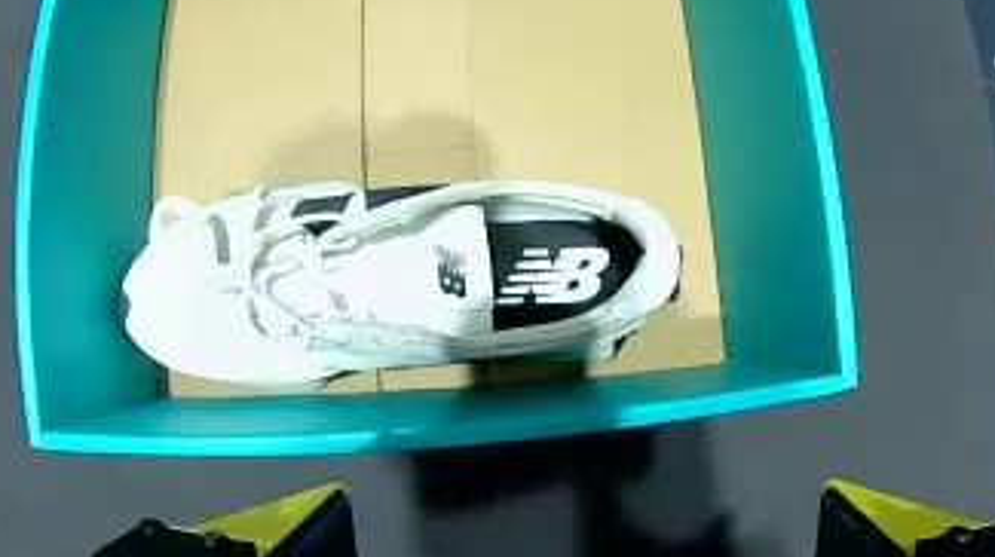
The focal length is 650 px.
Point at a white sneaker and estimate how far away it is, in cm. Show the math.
Pixel: (289, 286)
Edges: (395, 193), (410, 364)
Span in pixels = √((410 − 395)² + (364 − 193)²) = 172 px
Physical span ≈ 7.5 cm
Distance = focal length × physical span / span in pixels = 650 × 7.5 / 172 = 28.3 cm
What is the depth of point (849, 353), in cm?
26.9
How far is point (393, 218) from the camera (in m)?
0.27
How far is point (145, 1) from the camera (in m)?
0.32
